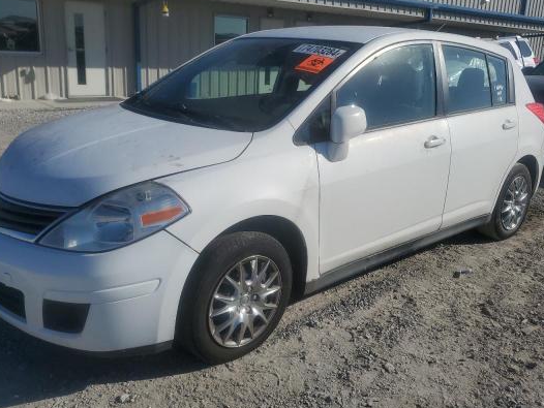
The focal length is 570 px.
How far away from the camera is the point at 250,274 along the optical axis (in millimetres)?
2985

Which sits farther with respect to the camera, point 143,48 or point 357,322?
point 143,48

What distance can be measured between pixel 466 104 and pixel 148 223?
2.76 meters

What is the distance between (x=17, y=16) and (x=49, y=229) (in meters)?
11.5

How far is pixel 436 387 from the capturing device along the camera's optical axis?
291 centimetres

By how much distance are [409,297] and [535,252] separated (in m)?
1.64

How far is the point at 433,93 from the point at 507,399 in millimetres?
2076

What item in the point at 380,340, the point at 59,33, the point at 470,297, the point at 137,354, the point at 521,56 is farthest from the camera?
the point at 521,56

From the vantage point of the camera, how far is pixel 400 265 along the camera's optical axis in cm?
443

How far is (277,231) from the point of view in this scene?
309 cm

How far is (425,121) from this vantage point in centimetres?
387

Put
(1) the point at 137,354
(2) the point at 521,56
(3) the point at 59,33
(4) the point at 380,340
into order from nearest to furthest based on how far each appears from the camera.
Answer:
(1) the point at 137,354 → (4) the point at 380,340 → (3) the point at 59,33 → (2) the point at 521,56

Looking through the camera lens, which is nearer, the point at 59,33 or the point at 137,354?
the point at 137,354

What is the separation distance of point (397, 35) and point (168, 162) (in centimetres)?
190

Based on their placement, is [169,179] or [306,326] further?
[306,326]

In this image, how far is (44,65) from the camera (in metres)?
12.9

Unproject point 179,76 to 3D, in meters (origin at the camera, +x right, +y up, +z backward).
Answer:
(-0.66, 0.91, -4.12)

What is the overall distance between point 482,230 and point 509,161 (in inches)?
25.9

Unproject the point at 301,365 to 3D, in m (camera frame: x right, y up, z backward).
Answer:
(0.16, -0.86, -3.07)

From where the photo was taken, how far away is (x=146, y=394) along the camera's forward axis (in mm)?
2805

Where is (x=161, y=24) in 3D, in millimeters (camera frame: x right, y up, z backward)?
(-2734, 4469, -14264)

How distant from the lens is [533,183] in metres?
5.16

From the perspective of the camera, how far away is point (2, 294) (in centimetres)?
279
